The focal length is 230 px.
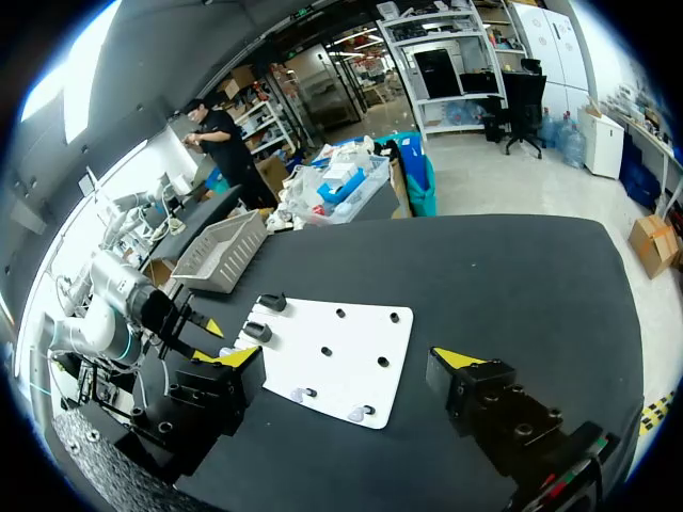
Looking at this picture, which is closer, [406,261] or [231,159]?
[406,261]

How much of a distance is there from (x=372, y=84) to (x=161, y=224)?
16.597 feet

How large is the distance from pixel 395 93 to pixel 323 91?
5.341 feet

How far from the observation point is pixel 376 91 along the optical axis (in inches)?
154.63

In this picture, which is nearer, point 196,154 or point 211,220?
point 211,220

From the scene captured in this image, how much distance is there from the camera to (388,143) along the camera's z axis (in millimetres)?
1213

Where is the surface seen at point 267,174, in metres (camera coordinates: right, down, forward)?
(-1.027, -1.219, 2.627)

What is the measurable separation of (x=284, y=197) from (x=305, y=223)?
0.524 m

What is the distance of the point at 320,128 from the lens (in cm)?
342.8

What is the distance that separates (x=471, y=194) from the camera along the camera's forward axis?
5.025ft

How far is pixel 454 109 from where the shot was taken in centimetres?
211.4

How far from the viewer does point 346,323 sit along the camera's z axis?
31.0cm

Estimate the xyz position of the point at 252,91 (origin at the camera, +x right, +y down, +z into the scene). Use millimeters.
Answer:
(-1439, -2715, 2436)

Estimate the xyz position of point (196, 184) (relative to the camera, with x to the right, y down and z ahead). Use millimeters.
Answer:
(-2679, -1508, 3192)

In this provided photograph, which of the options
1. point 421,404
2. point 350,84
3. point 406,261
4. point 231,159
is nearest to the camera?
point 421,404

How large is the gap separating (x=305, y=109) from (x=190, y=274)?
3578mm

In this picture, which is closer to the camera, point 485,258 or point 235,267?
point 485,258

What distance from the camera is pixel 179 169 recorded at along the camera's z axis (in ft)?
11.291

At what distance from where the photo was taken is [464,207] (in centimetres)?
147.5

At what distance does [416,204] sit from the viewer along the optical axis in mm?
1258

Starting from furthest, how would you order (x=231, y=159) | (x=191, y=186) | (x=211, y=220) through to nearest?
(x=191, y=186) > (x=231, y=159) > (x=211, y=220)

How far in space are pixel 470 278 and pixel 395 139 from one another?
1.372 meters

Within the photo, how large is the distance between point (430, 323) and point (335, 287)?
17.1 cm
